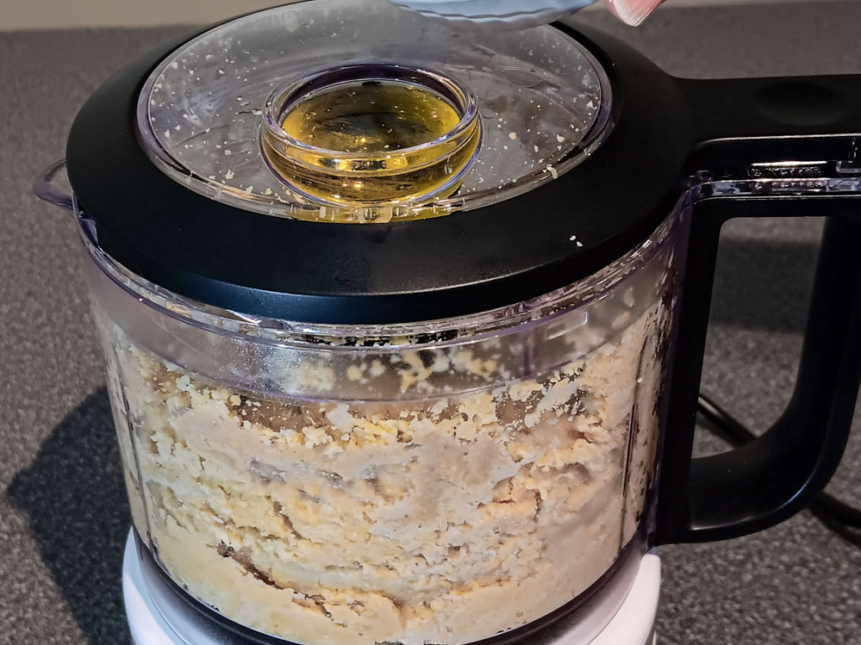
Depth reading at the black handle on bowl at 830,313? Answer in centimeters.
Answer: 36.4 cm
Camera distance of the crumbly dough at 392,494? Answer in centimeters.
Answer: 32.5 cm
Measured from the camera, is point 708,620 farther than the black food processor lid at 349,196? Return a boolean.
Answer: true
What distance is point 760,142 from the camera at? Answer in centimeters.
Answer: 33.2 cm
How far does point 725,164 lie from the point of view of this shot? Answer in centimeters.
Answer: 33.7 cm
what depth is point 43,635 at
Answer in centimeters.
Answer: 46.2 cm
What's the 3D distance the black food processor lid at 349,196 to the crumbly dough at 392,494? Answer in centimeters.
Answer: 6.2 cm
